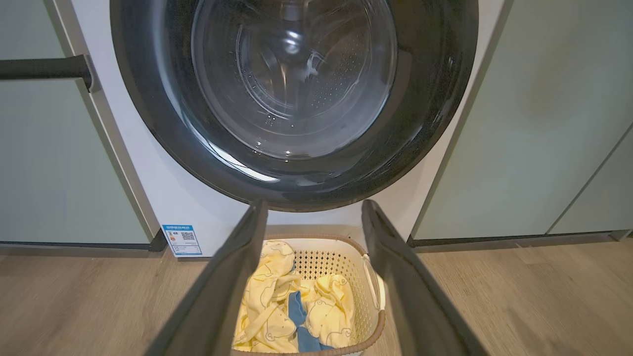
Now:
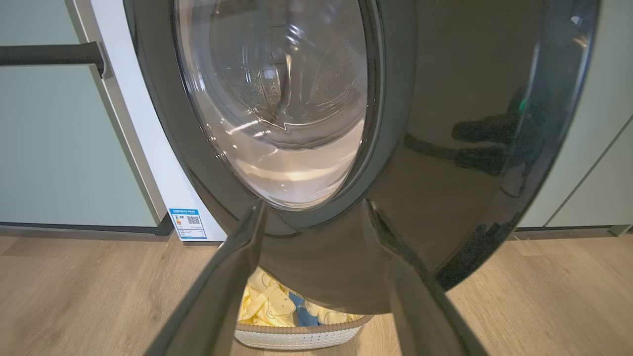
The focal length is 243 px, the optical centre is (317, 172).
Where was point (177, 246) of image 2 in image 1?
[171, 263]
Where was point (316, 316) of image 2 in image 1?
[318, 337]
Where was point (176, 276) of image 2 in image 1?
[170, 295]
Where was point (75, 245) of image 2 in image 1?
[65, 263]
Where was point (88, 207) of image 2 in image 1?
[77, 224]
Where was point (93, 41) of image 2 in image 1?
[80, 54]
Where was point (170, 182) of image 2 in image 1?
[162, 198]
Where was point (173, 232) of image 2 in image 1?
[167, 248]
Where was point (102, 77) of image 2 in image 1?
[89, 91]
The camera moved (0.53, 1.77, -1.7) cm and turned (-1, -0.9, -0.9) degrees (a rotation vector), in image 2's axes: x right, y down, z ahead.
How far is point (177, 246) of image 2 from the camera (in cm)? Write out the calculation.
In image 1: (171, 263)
Lens distortion: small
Corrected for the turn = (171, 263) rotated by (1, 0.9, 0.9) degrees = (176, 255)
Shift in y = 255 - 246 = 9 px, too small to triangulate
Estimated depth ≈ 65.2 cm
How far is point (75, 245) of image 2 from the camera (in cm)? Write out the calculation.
In image 1: (65, 263)
Lens distortion: too large to triangulate
Estimated depth ≈ 63.4 cm
